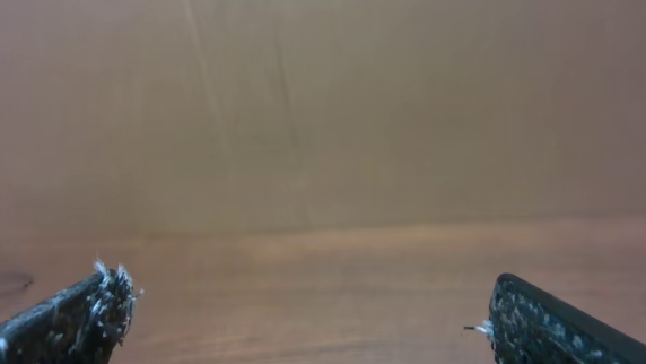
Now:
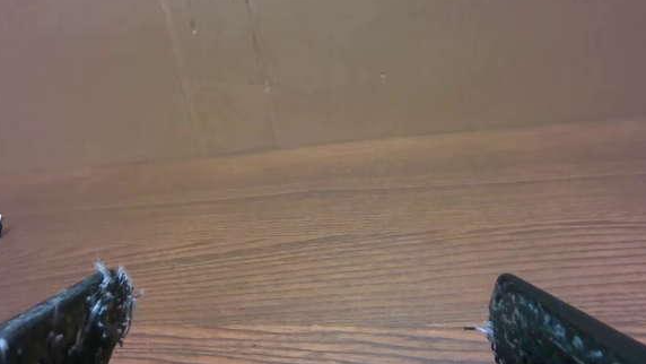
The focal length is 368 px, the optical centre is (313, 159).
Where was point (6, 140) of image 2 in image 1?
[67, 211]
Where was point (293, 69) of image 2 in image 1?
[325, 166]
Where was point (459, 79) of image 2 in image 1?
[474, 179]
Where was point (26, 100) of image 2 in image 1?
[87, 179]
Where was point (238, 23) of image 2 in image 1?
[278, 127]
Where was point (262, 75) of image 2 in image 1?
[297, 169]
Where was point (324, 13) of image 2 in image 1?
[354, 122]
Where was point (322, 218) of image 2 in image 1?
[354, 320]
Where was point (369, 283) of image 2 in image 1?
out of view
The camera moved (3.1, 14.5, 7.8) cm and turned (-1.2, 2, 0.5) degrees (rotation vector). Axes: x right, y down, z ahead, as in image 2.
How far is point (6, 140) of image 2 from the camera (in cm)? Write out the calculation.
In image 1: (67, 211)
Lens distortion: small
Corrected for the turn = (67, 211) rotated by (1.2, -2, -0.5) degrees = (49, 207)
Shift in y = 207 - 140 = 67 px
Pixels from centre = 207 - 159 = 48 px
Depth = (focal length · move down - pixels from centre · move ahead) / shift = (368 · 14.5 - 48 · 7.8) / 67 = (5336 - 374.4) / 67 = 4961.6 / 67 = 74.1 cm
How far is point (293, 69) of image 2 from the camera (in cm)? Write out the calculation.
In image 1: (325, 166)
Lens distortion: small
Corrected for the turn = (325, 166) rotated by (1.2, -2, -0.5) degrees = (312, 158)
Shift in y = 158 - 69 = 89 px
Pixels from centre = 158 - 159 = -1 px
Depth = (focal length · move down - pixels from centre · move ahead) / shift = (368 · 14.5 - (-1) · 7.8) / 89 = (5336 - (-7.8)) / 89 = 5343.8 / 89 = 60.0 cm
